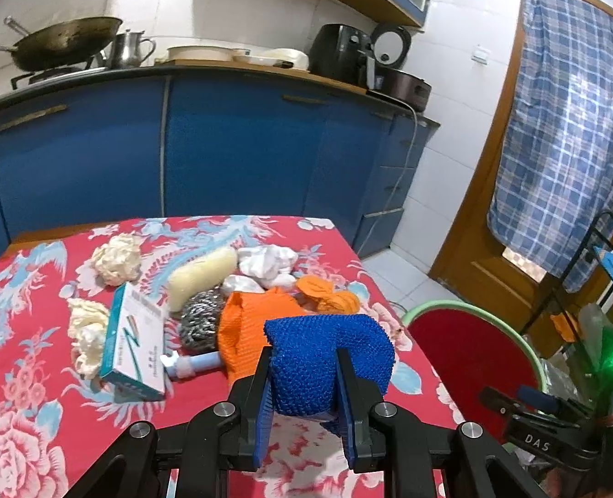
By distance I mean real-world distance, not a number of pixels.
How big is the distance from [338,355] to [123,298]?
0.182 meters

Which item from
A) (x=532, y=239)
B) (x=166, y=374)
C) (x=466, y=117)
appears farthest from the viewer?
(x=466, y=117)

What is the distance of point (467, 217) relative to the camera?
124.1 centimetres

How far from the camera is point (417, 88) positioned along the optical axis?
1.036 m

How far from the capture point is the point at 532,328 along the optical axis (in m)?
1.053

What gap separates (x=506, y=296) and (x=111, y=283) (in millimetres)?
1540

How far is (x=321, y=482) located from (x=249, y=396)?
0.455ft

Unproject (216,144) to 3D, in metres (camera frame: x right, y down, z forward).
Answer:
(-0.209, -0.250, 0.610)

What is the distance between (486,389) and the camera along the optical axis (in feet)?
0.640

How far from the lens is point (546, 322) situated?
990 millimetres

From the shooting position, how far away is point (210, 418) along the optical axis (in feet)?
0.215

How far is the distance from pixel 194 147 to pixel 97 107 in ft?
0.814

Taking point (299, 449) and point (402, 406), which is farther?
point (402, 406)

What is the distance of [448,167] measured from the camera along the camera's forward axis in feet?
4.158

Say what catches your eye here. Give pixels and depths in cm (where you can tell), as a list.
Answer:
- steel scourer (199, 319): 21.2 cm
- wok (61, 42)
- blue knitted cloth (329, 358): 10.5 cm
- orange wad (329, 295): 28.2 cm
- orange bag (250, 327): 19.4 cm
- red floral cloth (39, 427)

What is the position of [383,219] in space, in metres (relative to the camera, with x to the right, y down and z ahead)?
(0.385, -0.154, 1.381)

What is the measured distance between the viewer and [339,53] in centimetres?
89.0

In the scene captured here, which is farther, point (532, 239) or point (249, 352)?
point (532, 239)
